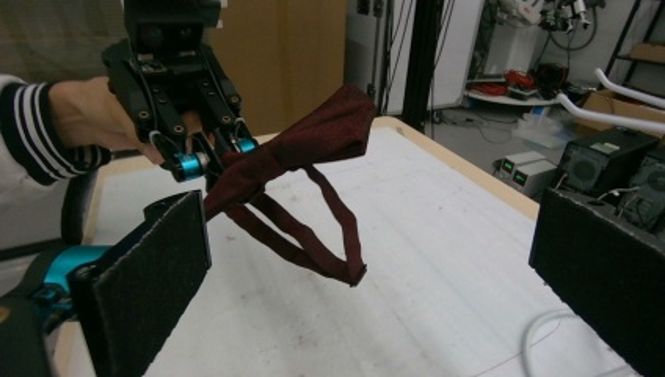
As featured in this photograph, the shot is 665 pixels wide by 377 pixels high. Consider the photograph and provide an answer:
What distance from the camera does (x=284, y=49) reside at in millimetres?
1885

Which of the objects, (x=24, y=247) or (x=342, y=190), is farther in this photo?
(x=24, y=247)

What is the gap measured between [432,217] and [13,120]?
1.390 feet

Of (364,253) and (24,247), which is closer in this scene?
(364,253)

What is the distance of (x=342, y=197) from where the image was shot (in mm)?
479

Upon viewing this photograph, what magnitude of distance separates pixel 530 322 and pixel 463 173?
1.005 ft

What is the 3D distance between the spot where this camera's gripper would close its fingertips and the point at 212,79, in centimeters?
17.5

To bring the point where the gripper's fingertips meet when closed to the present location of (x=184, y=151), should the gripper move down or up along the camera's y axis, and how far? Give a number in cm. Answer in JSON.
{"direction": "up", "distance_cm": 2.8}

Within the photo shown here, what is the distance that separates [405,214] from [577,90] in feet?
10.304

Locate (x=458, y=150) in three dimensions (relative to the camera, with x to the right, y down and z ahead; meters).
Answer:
(0.826, -0.247, 2.231)

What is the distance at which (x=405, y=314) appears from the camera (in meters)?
0.313

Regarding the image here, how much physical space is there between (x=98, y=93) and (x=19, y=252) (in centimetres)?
142.1

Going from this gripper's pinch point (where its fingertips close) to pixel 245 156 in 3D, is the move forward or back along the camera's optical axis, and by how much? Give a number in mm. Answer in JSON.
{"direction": "forward", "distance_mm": 78}

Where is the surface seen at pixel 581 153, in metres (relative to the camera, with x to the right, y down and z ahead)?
(1.023, -0.142, 1.392)

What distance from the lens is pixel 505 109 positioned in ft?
9.568

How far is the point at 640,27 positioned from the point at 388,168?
313.2 centimetres

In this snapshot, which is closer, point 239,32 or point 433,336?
point 433,336

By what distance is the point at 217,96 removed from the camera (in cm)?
23.1

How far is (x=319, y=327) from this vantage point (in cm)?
30.0

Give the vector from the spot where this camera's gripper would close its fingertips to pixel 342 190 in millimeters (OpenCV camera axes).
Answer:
(6, -2, 380)

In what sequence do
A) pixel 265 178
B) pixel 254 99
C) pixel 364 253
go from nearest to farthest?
pixel 265 178 → pixel 364 253 → pixel 254 99

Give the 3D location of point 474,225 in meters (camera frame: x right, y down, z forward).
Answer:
(0.178, 0.047, 0.428)

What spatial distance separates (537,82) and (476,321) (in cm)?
305.8

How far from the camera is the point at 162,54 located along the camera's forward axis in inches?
8.95

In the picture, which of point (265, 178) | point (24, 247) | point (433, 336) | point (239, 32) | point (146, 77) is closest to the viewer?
point (265, 178)

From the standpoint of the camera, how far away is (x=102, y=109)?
25.8 centimetres

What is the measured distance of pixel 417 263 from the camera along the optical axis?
14.55 inches
